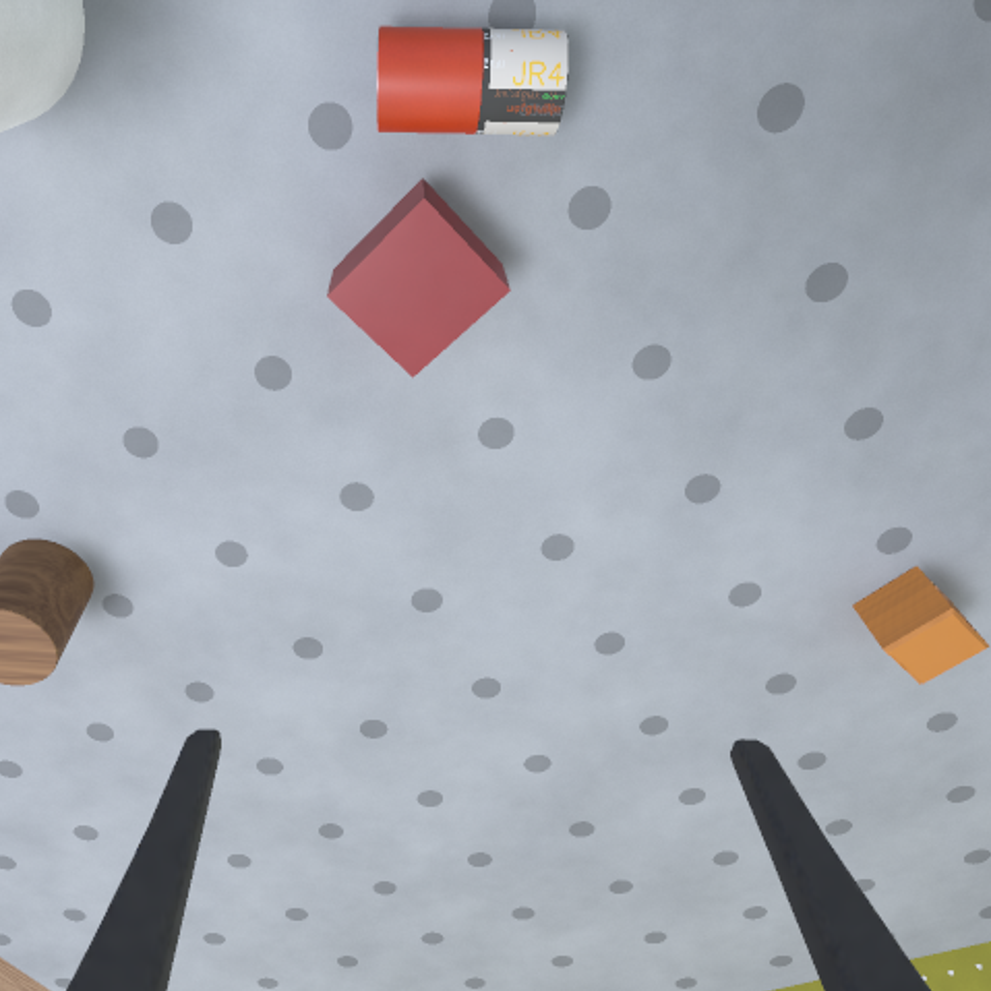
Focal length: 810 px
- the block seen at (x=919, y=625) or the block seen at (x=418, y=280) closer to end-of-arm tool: The block seen at (x=418, y=280)
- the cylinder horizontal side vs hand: Left
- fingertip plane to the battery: 17.5 centimetres
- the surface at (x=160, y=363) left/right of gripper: Left
